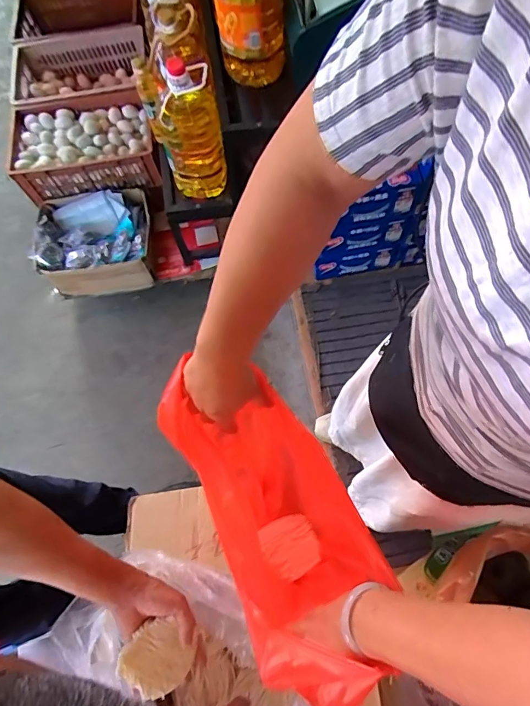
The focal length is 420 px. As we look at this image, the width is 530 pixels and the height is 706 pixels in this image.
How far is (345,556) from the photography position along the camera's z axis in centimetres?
53.5

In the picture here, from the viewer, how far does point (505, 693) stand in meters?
0.230

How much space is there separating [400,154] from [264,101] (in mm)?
988

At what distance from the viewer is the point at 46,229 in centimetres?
151.3

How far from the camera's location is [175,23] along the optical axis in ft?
3.811

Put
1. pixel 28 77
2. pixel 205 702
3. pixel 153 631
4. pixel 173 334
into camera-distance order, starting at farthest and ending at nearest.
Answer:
pixel 28 77 > pixel 173 334 > pixel 205 702 > pixel 153 631

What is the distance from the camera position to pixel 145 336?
1.543 metres

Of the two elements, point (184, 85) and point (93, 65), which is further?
point (93, 65)

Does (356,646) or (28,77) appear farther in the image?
(28,77)

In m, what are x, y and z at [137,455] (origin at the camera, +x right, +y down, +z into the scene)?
(-0.387, 0.327, 1.341)

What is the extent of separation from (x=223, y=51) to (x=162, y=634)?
127.9 cm

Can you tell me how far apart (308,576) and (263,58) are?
3.873 feet

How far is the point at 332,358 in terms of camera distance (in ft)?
4.477

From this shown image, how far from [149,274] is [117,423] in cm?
49.7

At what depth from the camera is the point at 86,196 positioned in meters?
1.528

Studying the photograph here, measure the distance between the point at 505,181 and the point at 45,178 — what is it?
62.74 inches

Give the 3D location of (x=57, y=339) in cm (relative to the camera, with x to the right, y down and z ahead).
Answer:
(-72.4, -3.5, 161.4)

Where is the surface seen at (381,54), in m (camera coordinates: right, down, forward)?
(0.068, -0.168, 0.254)

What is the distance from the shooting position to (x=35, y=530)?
0.529m

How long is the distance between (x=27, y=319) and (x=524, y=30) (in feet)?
5.612

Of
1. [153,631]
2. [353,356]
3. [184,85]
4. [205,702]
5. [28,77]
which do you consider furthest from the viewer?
[28,77]

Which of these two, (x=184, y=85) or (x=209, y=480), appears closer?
(x=209, y=480)

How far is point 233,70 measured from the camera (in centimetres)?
116.1
